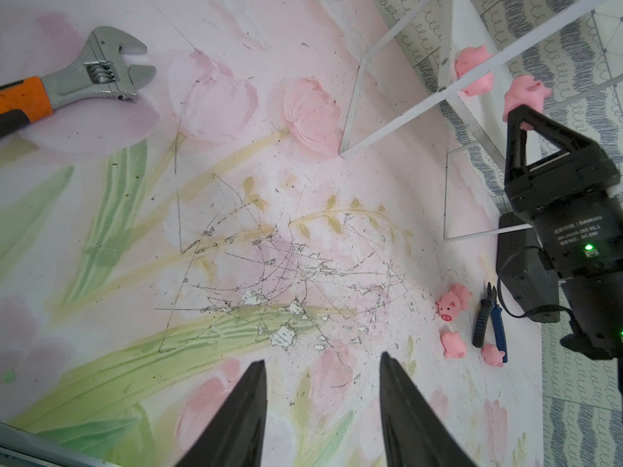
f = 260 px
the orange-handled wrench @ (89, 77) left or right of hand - Left.
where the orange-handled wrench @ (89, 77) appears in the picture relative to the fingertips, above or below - Above.
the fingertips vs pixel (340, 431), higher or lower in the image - Higher.
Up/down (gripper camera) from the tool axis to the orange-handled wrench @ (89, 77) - Up.
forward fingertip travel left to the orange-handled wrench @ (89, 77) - 17 centimeters.
